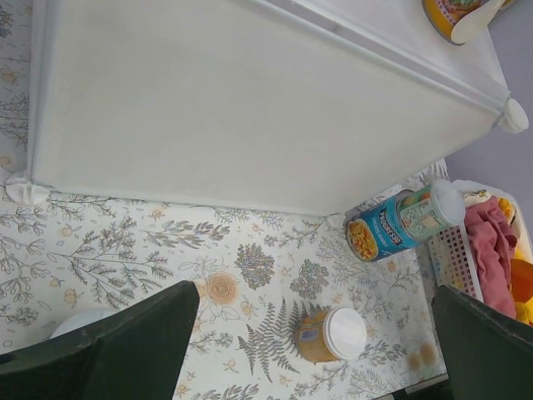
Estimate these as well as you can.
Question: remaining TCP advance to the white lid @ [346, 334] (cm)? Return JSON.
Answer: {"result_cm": 14.4}

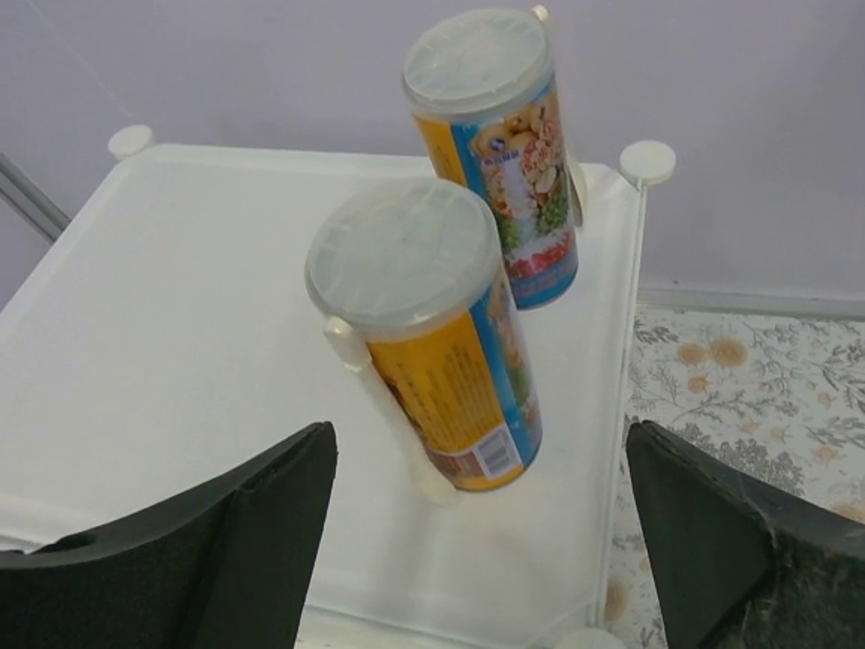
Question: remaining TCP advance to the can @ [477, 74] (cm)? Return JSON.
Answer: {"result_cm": 15.6}

